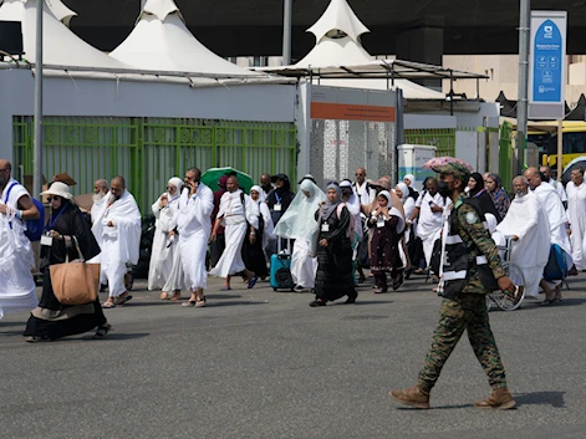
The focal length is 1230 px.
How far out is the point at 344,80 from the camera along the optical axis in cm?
3467

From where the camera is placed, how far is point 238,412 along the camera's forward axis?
817cm

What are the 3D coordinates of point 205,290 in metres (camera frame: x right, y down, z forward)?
(-1.25, 1.02, 17.62)

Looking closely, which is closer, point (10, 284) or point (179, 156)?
point (10, 284)

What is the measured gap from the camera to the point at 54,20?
23221 mm

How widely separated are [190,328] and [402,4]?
37480mm

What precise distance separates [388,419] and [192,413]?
130 cm

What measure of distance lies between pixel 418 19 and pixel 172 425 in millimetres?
43730

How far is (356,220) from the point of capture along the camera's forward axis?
1719cm

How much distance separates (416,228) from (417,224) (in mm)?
168

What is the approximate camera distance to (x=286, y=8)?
30644 millimetres

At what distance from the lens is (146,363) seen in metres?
10.3

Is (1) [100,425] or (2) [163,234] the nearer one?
(1) [100,425]

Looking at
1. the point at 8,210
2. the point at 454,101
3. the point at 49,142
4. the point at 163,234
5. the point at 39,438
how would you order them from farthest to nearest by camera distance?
1. the point at 454,101
2. the point at 49,142
3. the point at 163,234
4. the point at 8,210
5. the point at 39,438

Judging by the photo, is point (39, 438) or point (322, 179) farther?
point (322, 179)

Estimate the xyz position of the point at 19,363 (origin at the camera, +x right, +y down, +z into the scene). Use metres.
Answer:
(-2.30, 1.21, 10.35)

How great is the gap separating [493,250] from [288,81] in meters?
15.2

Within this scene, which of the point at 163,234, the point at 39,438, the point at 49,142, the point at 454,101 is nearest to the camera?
the point at 39,438

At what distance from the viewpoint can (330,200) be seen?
15285 millimetres

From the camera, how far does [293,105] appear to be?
23345mm

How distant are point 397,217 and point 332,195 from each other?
2295 millimetres

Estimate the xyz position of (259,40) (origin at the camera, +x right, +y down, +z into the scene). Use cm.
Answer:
(-153, -818, 5621)

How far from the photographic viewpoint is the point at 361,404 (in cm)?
842
